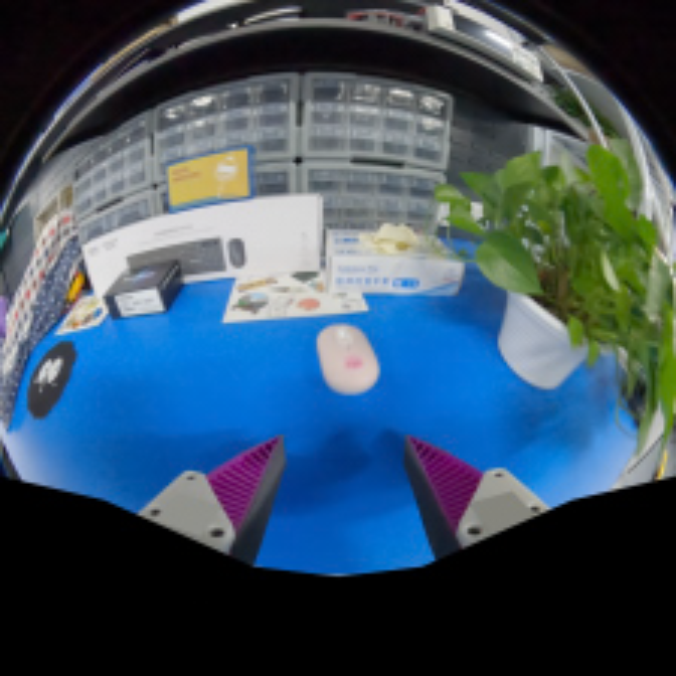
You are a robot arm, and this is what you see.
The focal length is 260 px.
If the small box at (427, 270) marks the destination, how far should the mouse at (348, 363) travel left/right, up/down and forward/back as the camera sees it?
13.0 cm right, 13.2 cm up, 13.6 cm forward
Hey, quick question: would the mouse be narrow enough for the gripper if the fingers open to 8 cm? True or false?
true
